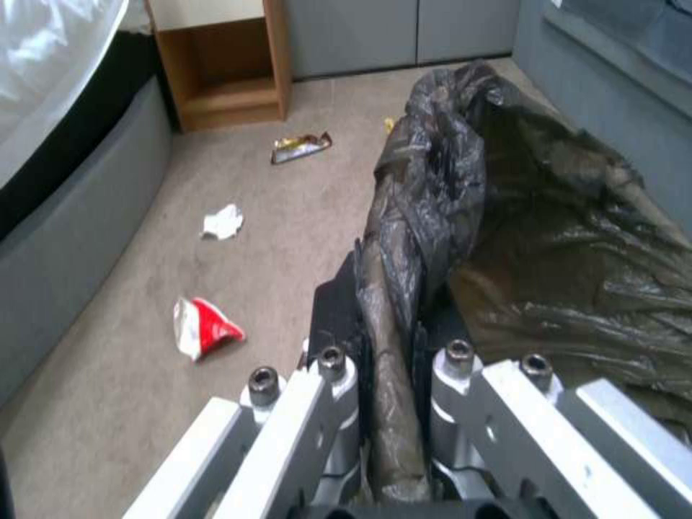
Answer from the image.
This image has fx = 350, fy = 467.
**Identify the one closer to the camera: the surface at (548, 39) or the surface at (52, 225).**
the surface at (52, 225)

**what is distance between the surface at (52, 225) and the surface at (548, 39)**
148.7 cm

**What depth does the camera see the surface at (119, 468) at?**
55.1 cm

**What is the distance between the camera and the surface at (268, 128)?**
129.4 cm

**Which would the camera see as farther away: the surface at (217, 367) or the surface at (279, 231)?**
the surface at (279, 231)

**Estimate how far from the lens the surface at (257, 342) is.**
69.9 cm

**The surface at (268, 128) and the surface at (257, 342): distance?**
77.9 cm

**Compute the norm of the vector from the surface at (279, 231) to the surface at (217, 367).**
33.8 cm

